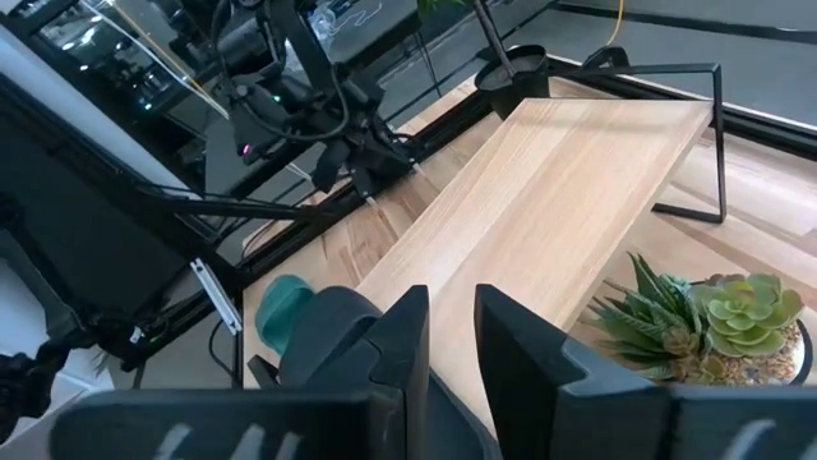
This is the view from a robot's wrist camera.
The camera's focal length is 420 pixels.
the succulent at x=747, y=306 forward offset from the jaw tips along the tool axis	16 centimetres.
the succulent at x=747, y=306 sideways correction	Right: 23 centimetres.
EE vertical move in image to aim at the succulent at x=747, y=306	Down.
